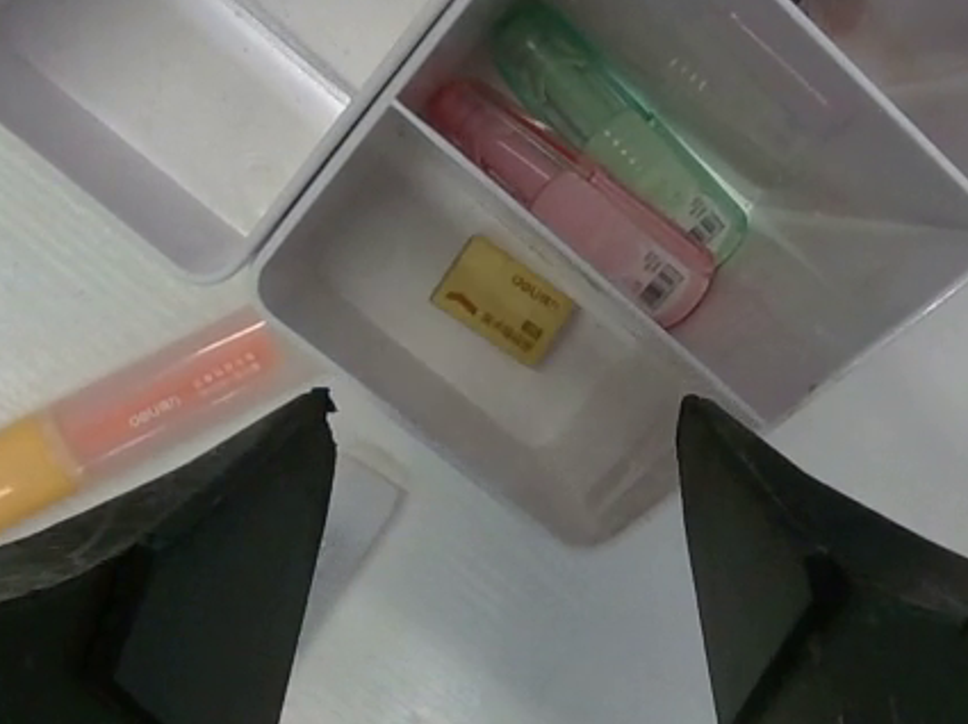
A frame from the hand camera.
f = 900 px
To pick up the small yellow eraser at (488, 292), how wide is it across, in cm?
2.2cm.

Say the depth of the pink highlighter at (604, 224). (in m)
0.229m.

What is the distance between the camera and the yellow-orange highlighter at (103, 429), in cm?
22.5cm.

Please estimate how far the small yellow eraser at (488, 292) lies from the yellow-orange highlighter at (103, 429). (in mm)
104mm.

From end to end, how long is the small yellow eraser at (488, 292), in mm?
33mm.

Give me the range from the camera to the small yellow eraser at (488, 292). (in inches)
9.3in.

